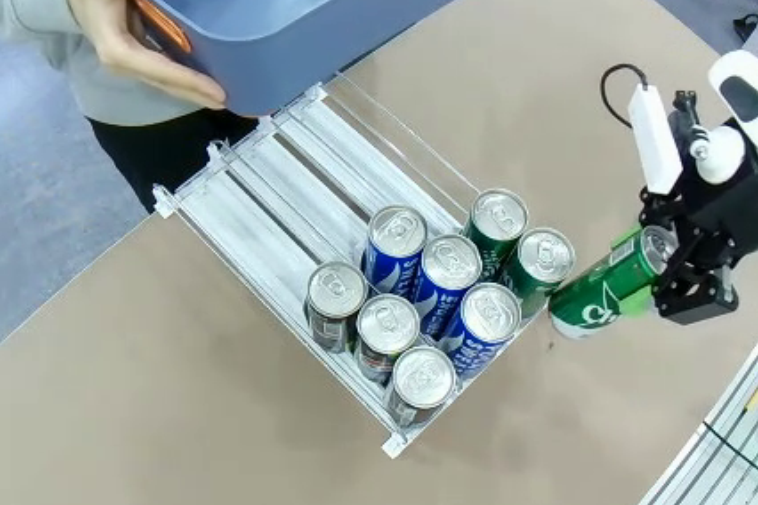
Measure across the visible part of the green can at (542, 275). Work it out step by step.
True size ≈ 4.9 cm
Edges: (515, 253), (558, 288)
Size in the image = √((558 - 515)² + (288 - 253)²) = 55 px
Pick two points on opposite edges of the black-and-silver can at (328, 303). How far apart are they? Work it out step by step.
True size ≈ 4.3 cm
Edges: (307, 298), (357, 312)
Size in the image = √((357 - 307)² + (312 - 298)²) = 52 px
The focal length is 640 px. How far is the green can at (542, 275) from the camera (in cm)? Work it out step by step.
Depth = focal length × true size / size in the image = 640 × 4.9 / 55 = 57.0 cm
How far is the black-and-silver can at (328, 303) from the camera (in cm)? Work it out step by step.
Depth = focal length × true size / size in the image = 640 × 4.3 / 52 = 52.9 cm
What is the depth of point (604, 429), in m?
0.636
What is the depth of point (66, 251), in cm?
164.0
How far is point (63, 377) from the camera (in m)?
0.633
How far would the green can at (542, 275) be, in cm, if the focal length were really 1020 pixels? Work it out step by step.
Depth = focal length × true size / size in the image = 1020 × 4.9 / 55 = 90.9 cm
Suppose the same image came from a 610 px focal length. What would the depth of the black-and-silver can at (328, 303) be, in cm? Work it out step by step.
Depth = focal length × true size / size in the image = 610 × 4.3 / 52 = 50.4 cm
